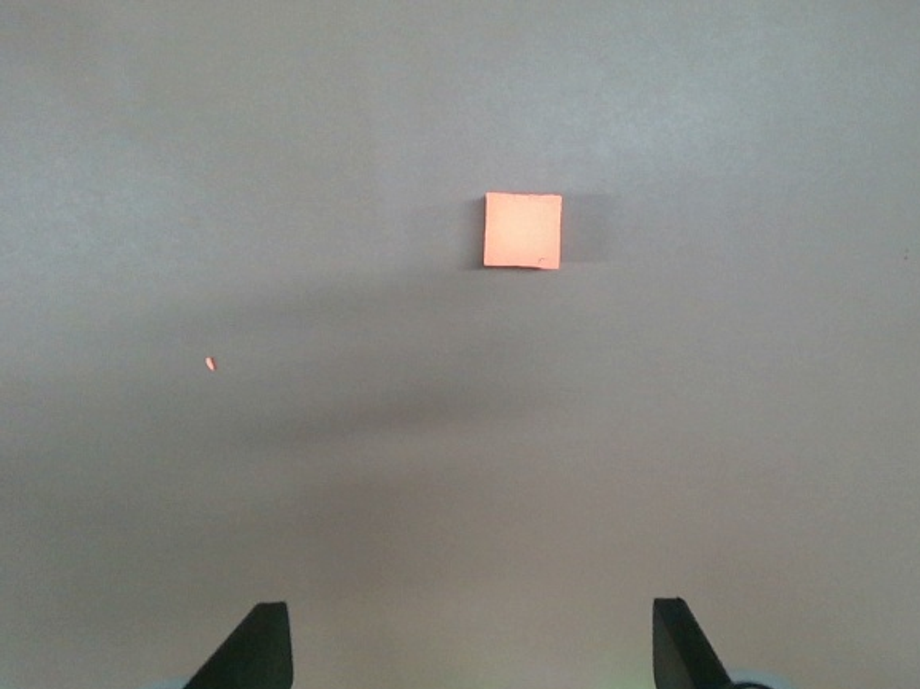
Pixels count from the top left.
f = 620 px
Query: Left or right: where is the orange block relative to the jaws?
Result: right
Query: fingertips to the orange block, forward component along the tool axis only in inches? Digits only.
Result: 16.1
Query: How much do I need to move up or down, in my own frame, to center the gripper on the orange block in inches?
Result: 6.3 up
